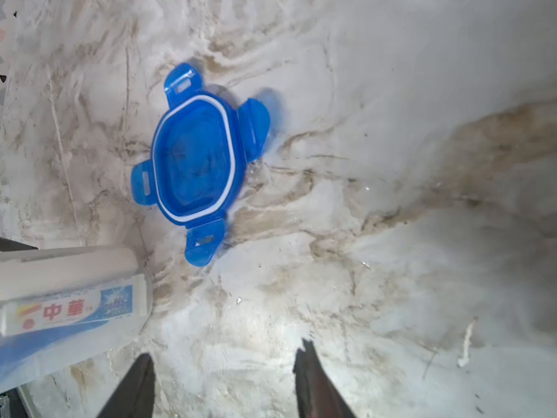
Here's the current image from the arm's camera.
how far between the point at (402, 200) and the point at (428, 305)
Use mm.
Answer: 41 millimetres
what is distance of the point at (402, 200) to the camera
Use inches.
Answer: 5.9 inches
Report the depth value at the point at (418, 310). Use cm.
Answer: 14.8 centimetres
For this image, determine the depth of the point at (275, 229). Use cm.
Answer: 18.3 centimetres
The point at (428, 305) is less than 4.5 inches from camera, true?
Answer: no
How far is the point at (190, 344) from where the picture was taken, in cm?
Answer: 21.7 centimetres
